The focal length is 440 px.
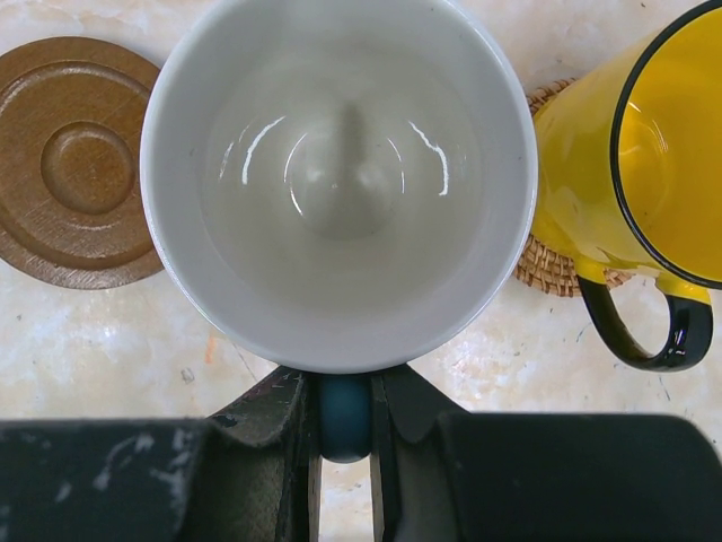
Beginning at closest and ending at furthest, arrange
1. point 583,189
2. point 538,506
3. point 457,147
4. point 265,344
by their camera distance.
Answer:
1. point 538,506
2. point 265,344
3. point 457,147
4. point 583,189

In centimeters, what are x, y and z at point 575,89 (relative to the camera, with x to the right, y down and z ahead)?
(8.3, -7.1, 16.9)

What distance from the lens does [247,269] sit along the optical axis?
0.107 meters

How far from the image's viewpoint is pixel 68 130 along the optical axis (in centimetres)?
19.3

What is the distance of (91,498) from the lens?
0.030 metres

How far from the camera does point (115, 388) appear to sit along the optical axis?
21.6cm

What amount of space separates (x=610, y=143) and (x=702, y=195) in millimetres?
93

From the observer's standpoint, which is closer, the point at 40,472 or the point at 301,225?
the point at 40,472

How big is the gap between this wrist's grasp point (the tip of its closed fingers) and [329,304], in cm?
4.0

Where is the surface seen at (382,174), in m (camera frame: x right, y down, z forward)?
(0.007, -0.032, 0.140)

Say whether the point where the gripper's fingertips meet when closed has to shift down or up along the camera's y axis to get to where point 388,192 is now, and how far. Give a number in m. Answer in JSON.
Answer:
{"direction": "up", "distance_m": 0.046}

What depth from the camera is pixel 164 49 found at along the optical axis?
0.650 ft

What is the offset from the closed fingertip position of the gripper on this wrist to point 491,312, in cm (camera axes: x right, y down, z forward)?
(7.1, -0.1, 7.8)

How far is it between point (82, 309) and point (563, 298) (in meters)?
0.240

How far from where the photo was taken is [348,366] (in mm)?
95

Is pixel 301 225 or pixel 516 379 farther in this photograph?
pixel 516 379

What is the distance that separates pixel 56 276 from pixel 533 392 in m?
0.241

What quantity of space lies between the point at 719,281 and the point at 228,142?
152mm

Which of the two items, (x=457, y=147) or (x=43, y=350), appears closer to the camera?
(x=457, y=147)

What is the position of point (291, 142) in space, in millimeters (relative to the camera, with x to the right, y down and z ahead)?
(-20, -39, 130)

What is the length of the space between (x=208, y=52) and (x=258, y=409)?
71 millimetres

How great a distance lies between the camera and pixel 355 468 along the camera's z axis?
232 millimetres

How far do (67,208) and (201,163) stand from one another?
136mm

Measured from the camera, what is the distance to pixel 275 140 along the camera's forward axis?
12.5 cm

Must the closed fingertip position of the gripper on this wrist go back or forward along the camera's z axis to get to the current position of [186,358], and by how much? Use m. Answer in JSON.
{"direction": "forward", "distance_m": 0.068}

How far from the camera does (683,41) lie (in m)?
0.145

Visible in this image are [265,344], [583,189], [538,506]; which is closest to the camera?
[538,506]
